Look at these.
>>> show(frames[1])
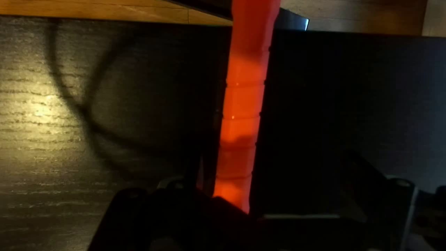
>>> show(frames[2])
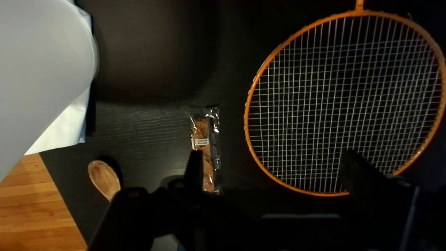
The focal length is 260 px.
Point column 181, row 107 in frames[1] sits 16.9 centimetres from the camera.
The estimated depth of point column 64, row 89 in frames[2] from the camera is 26.6 centimetres.
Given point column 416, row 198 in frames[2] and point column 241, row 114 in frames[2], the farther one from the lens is point column 241, row 114 in frames[2].
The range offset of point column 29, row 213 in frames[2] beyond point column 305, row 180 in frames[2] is 102.1 centimetres.
